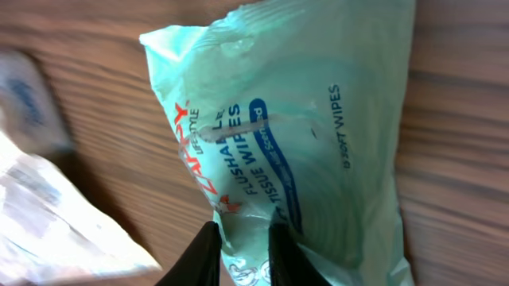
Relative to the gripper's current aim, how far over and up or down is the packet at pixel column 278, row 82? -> 0.8 cm right and 5.5 cm up to line up with the packet at pixel column 278, row 82.
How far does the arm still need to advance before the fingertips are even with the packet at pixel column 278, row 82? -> That'd be 0.8 cm.
